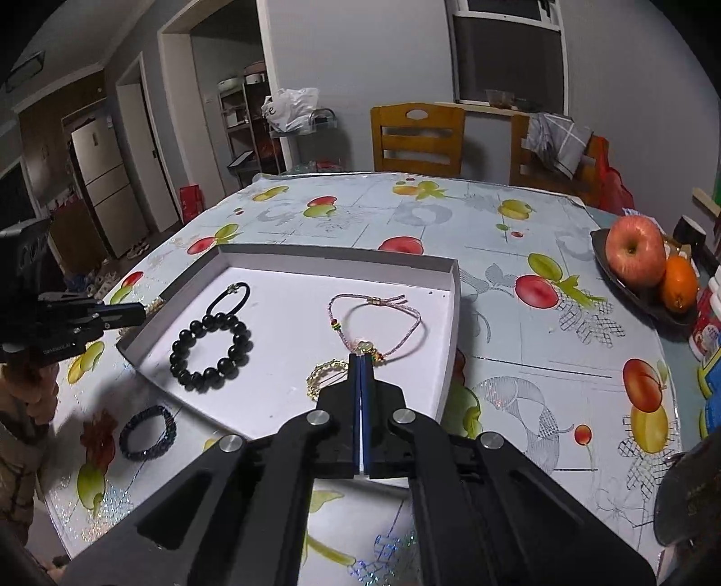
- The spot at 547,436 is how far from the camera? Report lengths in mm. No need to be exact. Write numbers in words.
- one hundred forty millimetres
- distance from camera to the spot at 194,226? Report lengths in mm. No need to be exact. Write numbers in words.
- five hundred one millimetres
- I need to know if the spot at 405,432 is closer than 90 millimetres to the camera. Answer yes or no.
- yes
